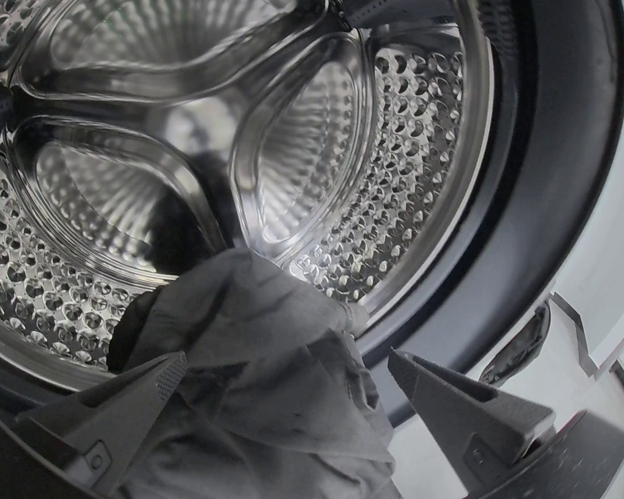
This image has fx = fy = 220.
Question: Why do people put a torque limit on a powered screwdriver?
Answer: It stops the driver from overtightening and stripping the screw or damaging the part.

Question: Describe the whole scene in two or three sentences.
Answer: The camera looks into a front-loading washer or dryer with a shiny perforated metal drum. A dark grey cloth sits at the opening, between two gripper fingers that are spread apart. A dark ring surrounds the opening, with part of a white surface at the right.

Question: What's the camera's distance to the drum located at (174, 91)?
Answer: 6.4 inches

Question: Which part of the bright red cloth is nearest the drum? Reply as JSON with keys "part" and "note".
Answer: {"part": "the top end", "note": "the cloth is dark grey, not bright red"}

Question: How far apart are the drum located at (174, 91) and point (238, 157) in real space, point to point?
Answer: 4.2 inches

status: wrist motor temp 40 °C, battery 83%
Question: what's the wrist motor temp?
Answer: 40 °C

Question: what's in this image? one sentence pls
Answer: A dark grey piece of fabric draped at the opening of a washing machine's metal drum, with two gripper fingers in the foreground.

